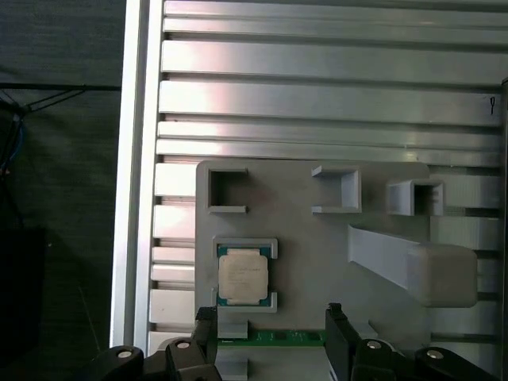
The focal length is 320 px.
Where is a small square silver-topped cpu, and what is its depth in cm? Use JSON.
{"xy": [242, 267], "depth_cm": 27.4}
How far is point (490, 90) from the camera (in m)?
0.302
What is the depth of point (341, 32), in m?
0.304
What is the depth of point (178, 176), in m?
0.300
